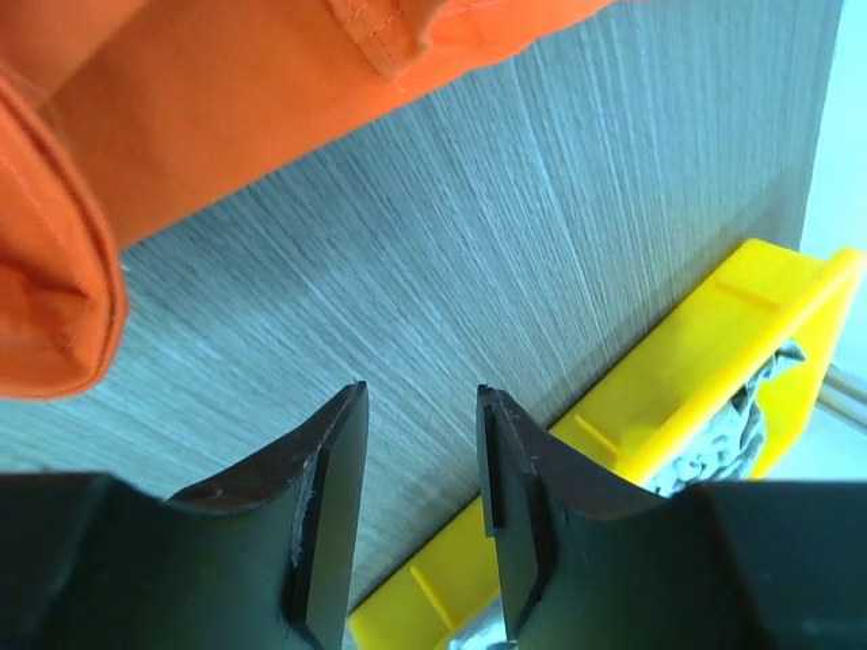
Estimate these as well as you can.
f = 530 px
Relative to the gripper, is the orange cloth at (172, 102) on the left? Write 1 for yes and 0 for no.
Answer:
1
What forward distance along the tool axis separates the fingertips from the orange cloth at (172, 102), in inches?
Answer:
1.3 in.
